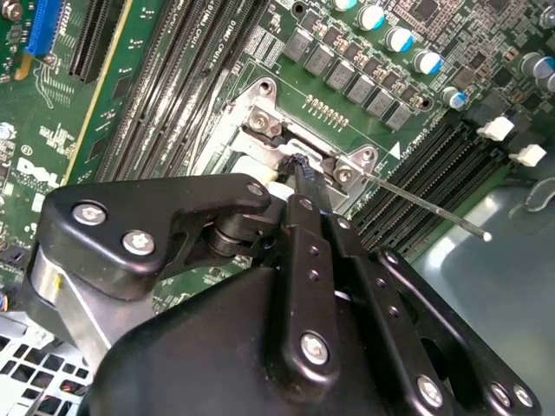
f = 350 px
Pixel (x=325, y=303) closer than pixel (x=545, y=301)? Yes
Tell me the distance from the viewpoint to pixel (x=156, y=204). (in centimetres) 8.6 centimetres
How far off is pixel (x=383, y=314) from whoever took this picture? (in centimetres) 8.4 centimetres
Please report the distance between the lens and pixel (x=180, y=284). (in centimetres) 20.9 centimetres
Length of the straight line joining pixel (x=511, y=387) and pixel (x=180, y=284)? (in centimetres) 17.0 centimetres
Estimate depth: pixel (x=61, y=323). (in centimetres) 8.1 centimetres
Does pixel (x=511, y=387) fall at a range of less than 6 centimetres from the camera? No
